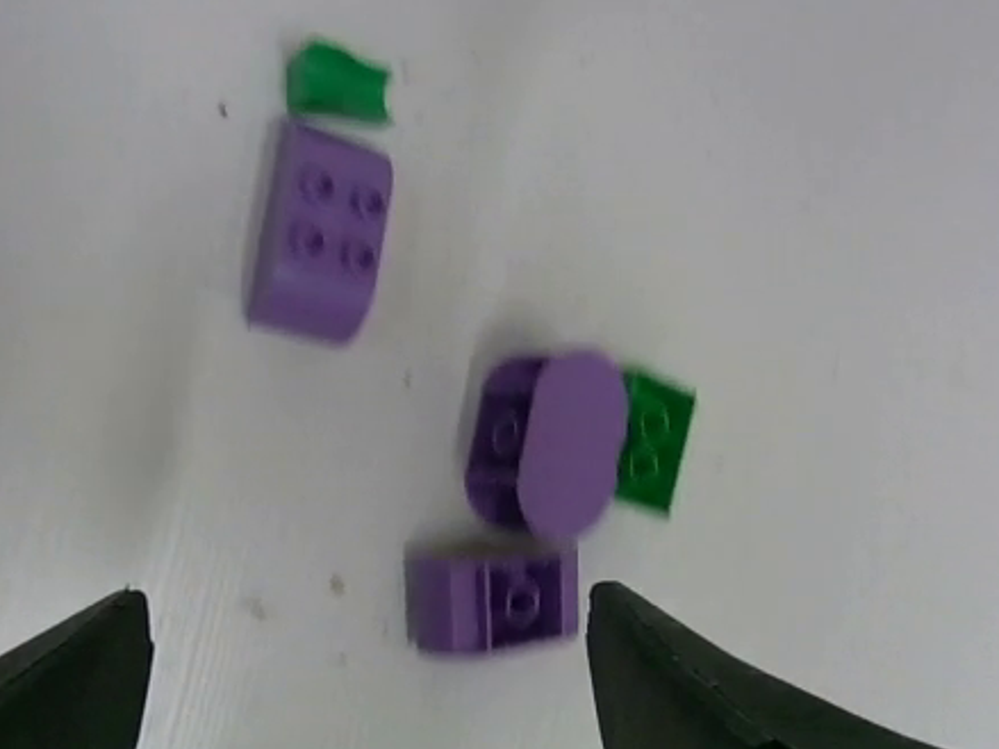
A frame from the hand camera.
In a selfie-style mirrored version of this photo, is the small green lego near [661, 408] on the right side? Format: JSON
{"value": "no"}
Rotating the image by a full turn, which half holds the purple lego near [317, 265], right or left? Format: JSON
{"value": "left"}
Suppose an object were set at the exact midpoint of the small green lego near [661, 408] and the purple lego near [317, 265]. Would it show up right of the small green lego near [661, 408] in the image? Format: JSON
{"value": "no"}
